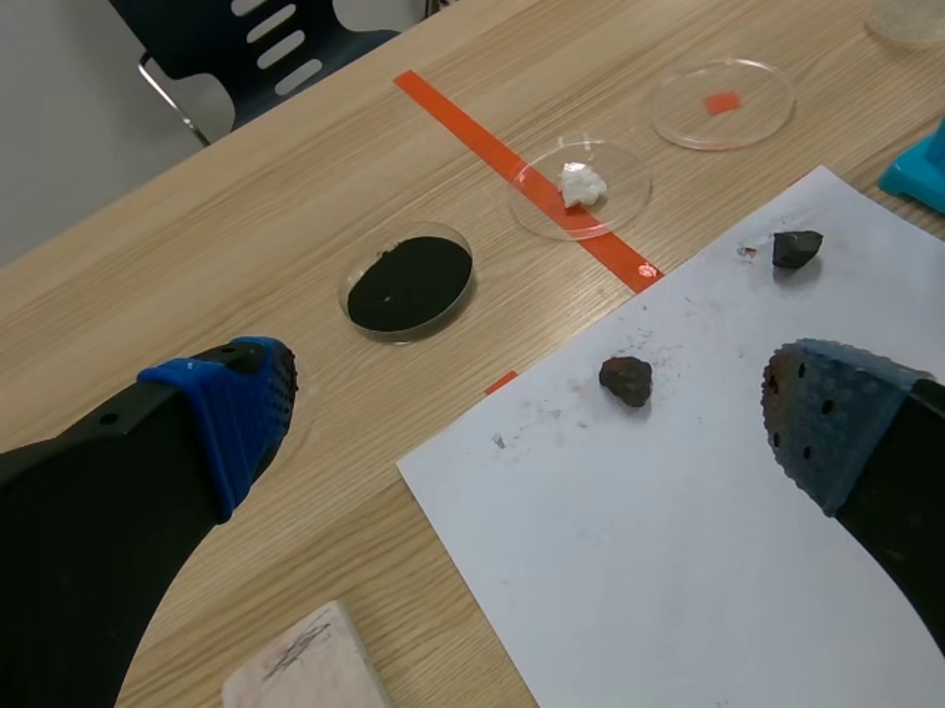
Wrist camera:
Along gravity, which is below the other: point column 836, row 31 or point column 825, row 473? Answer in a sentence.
It's point column 836, row 31.

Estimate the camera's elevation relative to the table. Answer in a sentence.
It's 26.7 cm up.

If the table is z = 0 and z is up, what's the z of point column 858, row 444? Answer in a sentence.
It's 18.0 cm up.

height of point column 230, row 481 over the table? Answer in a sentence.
Its height is 18.9 cm.

